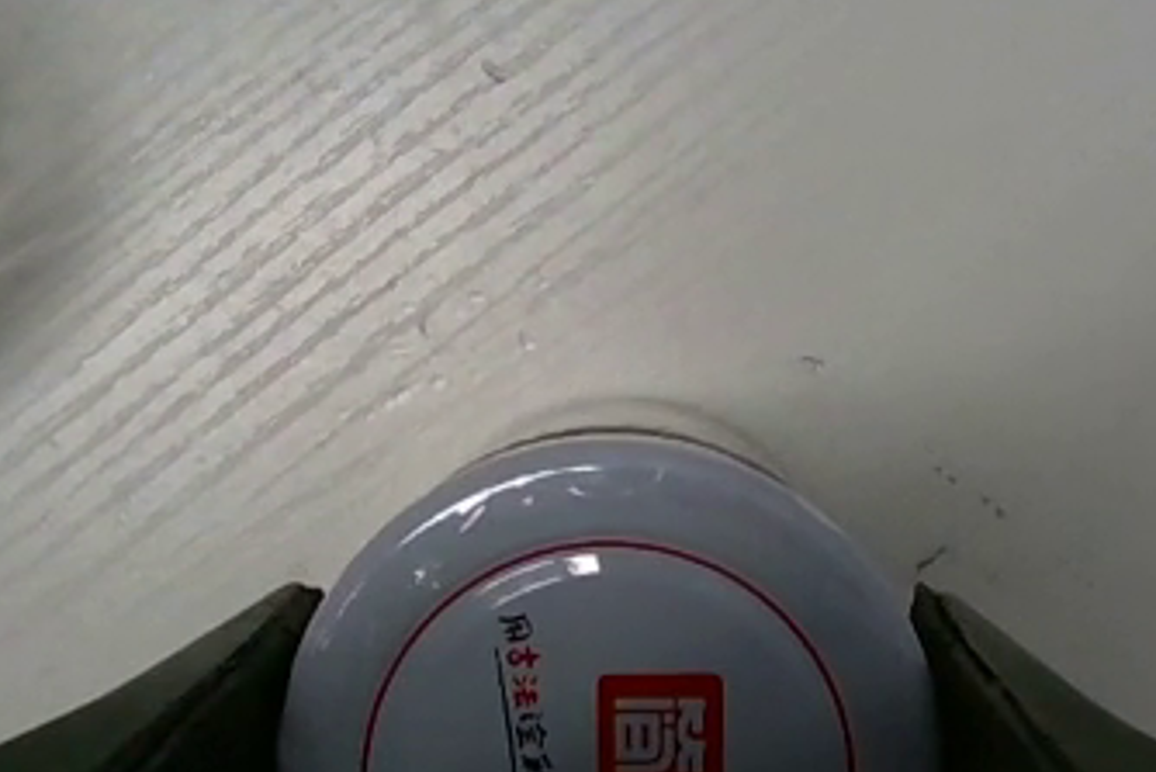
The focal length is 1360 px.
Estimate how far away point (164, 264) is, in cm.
20.8
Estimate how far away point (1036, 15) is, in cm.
20.8
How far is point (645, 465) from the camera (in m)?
0.12
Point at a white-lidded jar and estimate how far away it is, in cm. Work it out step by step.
Pixel: (603, 749)
Edge pixels: (282, 761), (932, 761)
Apparent span = 932 − 282 = 650 px
Actual span ≈ 5.8 cm
Distance = focal length × actual span / apparent span = 1360 × 5.8 / 650 = 12.1 cm
